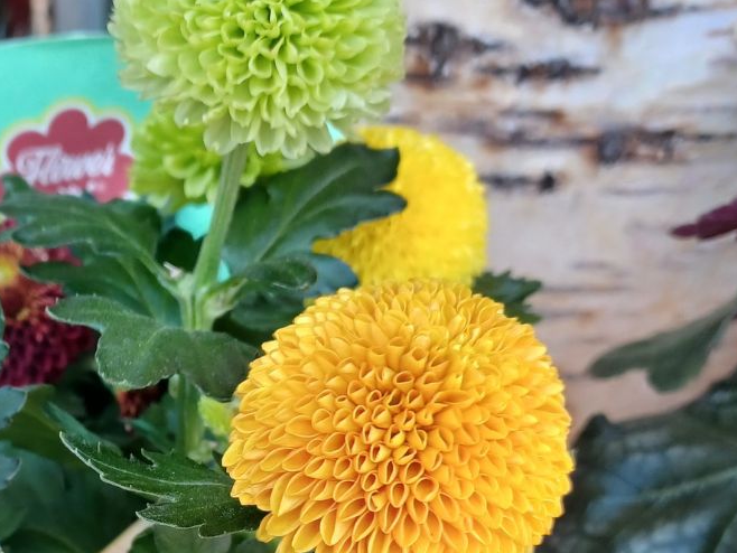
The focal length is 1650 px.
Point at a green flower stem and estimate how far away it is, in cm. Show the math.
Location: (204, 290)
Opposite edges: (179, 449), (238, 144)
Span in pixels = sqrt((238 - 179)^2 + (449 - 144)^2) = 311 px
True span ≈ 7.1 cm
Distance = focal length * true span / span in pixels = 1650 * 7.1 / 311 = 37.7 cm
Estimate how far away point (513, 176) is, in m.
0.52
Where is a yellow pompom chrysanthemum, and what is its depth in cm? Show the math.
Location: (402, 443)
Opposite edges: (233, 422), (569, 465)
Span in pixels = sqrt((569 - 233)^2 + (465 - 422)^2) = 339 px
True span ≈ 6.3 cm
Distance = focal length * true span / span in pixels = 1650 * 6.3 / 339 = 30.7 cm
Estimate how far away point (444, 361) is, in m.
0.30
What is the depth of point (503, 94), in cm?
50.6
